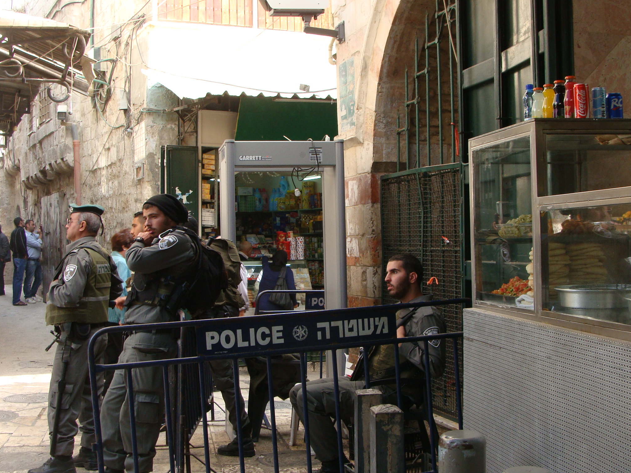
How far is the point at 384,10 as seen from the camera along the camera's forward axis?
21.7 ft

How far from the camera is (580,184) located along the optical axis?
11.3 feet

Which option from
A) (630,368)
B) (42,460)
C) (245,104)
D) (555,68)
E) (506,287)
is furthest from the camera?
(245,104)

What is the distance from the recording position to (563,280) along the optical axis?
287 cm

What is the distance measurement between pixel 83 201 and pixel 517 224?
14584mm

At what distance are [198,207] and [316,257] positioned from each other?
2477 mm

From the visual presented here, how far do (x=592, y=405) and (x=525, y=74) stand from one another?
2.44m

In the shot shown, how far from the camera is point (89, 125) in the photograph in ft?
50.2

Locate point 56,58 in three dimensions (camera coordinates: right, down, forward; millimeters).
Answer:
(-4755, -3267, 12144)

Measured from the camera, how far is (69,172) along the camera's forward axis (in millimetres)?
16948

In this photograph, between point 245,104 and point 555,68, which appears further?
point 245,104

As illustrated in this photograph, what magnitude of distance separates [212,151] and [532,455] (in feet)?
30.1

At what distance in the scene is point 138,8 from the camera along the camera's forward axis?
11420mm

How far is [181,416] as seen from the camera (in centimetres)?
375

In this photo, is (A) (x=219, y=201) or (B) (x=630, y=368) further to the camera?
(A) (x=219, y=201)

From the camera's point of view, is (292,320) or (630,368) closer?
(630,368)

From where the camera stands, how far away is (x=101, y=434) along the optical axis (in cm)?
355

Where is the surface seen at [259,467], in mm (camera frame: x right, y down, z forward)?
(-383, 1588, 4532)

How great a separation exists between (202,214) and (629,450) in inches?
356

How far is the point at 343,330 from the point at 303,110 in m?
7.94

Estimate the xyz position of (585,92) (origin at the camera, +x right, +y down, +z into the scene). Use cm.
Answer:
(134, -71, 329)

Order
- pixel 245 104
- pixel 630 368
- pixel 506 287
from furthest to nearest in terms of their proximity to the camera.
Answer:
1. pixel 245 104
2. pixel 506 287
3. pixel 630 368

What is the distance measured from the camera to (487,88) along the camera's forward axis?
4.74 m
